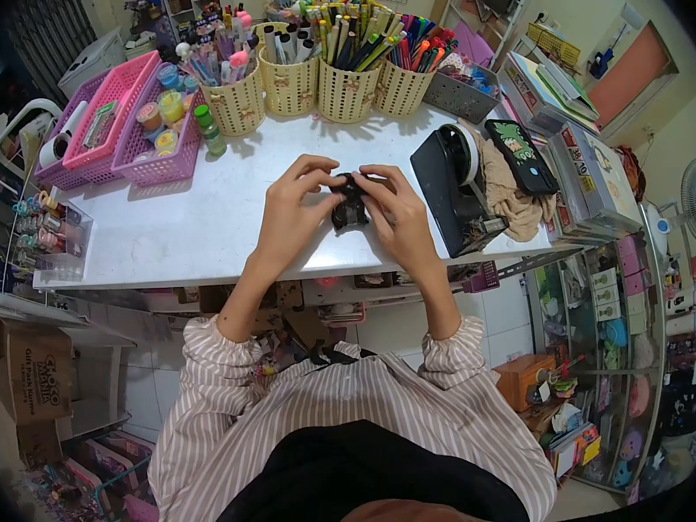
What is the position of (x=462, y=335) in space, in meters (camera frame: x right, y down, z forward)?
(0.152, 0.099, 0.321)

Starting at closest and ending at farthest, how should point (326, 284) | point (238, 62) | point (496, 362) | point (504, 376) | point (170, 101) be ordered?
1. point (238, 62)
2. point (170, 101)
3. point (326, 284)
4. point (504, 376)
5. point (496, 362)

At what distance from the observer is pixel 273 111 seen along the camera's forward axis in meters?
0.36

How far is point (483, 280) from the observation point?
2.671 ft

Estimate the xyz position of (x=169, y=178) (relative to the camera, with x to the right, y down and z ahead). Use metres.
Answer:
(-0.247, -0.113, 0.298)

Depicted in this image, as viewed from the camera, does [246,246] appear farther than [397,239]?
Yes

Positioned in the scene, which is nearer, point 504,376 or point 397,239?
point 397,239

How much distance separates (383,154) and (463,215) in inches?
5.77

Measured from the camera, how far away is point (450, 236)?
12.75 inches

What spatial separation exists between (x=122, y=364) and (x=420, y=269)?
5.053 ft

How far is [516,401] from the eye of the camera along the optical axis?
1.09 metres

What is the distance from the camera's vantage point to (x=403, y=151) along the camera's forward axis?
14.55 inches

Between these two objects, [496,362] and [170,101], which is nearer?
[170,101]

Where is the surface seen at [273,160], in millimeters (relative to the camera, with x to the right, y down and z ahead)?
(-102, -138, 339)

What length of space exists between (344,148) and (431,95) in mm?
201

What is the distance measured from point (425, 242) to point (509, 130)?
0.997 feet

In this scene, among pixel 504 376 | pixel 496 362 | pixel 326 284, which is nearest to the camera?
pixel 326 284

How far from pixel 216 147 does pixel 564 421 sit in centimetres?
168.5

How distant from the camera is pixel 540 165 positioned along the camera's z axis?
1.100ft

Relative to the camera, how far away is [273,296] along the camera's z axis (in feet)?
1.95

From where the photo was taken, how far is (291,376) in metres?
0.54

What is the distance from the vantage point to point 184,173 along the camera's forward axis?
1.004ft

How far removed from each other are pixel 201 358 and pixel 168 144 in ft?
0.96
